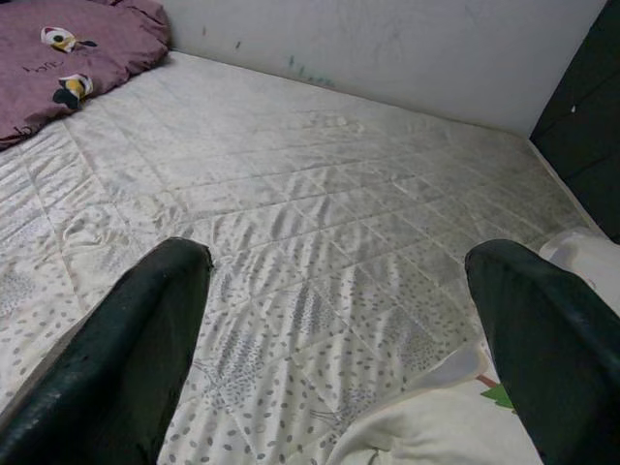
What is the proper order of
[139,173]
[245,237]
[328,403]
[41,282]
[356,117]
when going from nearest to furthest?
[328,403] < [41,282] < [245,237] < [139,173] < [356,117]

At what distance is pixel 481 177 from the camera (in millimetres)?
997

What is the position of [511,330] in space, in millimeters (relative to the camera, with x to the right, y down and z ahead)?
(43, 22, 84)

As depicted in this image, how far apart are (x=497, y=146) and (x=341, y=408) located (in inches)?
39.52

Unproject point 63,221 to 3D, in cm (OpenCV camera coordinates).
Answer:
(-37.1, -1.2, 59.6)

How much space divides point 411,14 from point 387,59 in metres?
0.142

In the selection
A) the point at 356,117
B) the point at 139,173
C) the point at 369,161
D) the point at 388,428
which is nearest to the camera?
the point at 388,428

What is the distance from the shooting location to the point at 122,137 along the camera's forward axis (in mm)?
823

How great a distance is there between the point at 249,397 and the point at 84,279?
0.888 feet

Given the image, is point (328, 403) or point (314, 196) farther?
point (314, 196)

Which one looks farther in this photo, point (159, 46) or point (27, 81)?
point (159, 46)

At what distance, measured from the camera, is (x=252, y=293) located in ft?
1.812

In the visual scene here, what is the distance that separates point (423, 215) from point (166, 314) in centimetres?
77.9

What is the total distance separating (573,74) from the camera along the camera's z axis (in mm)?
1136

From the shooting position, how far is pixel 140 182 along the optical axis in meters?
0.709

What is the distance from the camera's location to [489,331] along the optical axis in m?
0.095

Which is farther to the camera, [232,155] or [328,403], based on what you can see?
[232,155]

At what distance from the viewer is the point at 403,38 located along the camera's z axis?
1.219 metres

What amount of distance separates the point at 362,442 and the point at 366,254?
34.6cm

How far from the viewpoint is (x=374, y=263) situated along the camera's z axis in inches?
25.77

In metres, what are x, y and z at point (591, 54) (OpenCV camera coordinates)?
(0.765, -0.474, 1.077)

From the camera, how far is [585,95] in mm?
1059

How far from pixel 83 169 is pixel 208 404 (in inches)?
20.09
